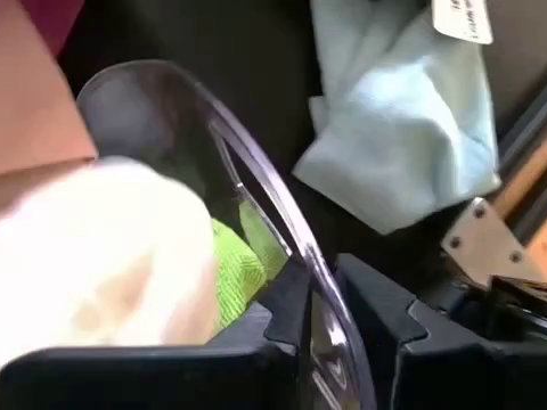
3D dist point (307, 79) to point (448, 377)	225 mm
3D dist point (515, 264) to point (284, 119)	206 mm
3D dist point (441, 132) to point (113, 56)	193 mm
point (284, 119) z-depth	244 mm
